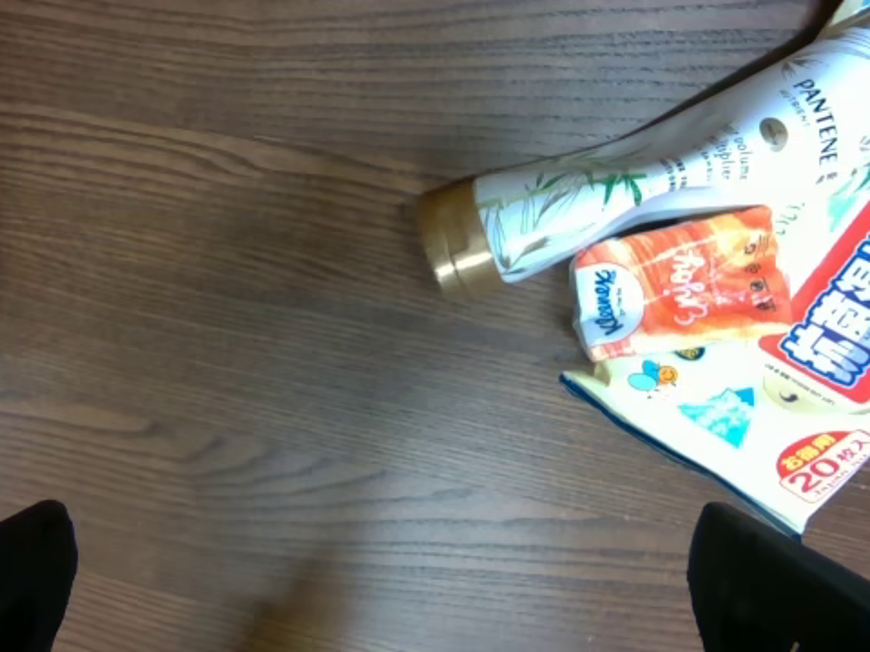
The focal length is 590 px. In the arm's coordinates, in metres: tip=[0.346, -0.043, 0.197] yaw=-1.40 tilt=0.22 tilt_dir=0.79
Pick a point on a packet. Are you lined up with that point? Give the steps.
Packet: pixel (682, 287)
Where the gripper would land: (423, 283)
Offset right in the image ≈ 0.105 m
Offset up in the image ≈ 0.012 m
Image right, in the arm's axes = (cos(yaw), sin(yaw)) = (cos(-1.40), sin(-1.40)) = (0.170, -0.985)
Image up, in the arm's axes = (-sin(yaw), cos(yaw)) = (0.985, 0.170)
Move = offset right × image right + offset up × image up = 0.105 × (0.170, -0.985) + 0.012 × (0.985, 0.170) = (0.030, -0.101) m
Goal = tip + move = (0.346, -0.043) + (0.030, -0.101) = (0.376, -0.144) m
Length of the move = √(0.030² + (-0.101)²) = 0.105 m
Lined up (within 0.02 m)? 0.105 ≥ 0.02, so no
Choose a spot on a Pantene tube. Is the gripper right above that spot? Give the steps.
Pantene tube: pixel (771, 143)
Where the gripper would land: (423, 283)
Offset right in the image ≈ 0.120 m
Offset up in the image ≈ 0.067 m
Image right, in the arm's axes = (cos(yaw), sin(yaw)) = (cos(-1.40), sin(-1.40)) = (0.170, -0.985)
Image up, in the arm's axes = (-sin(yaw), cos(yaw)) = (0.985, 0.170)
Move = offset right × image right + offset up × image up = 0.120 × (0.170, -0.985) + 0.067 × (0.985, 0.170) = (0.086, -0.107) m
Goal = tip + move = (0.346, -0.043) + (0.086, -0.107) = (0.432, -0.150) m
Length of the move = √(0.086² + (-0.107)²) = 0.137 m
Lined up (within 0.02 m)? 0.137 ≥ 0.02, so no
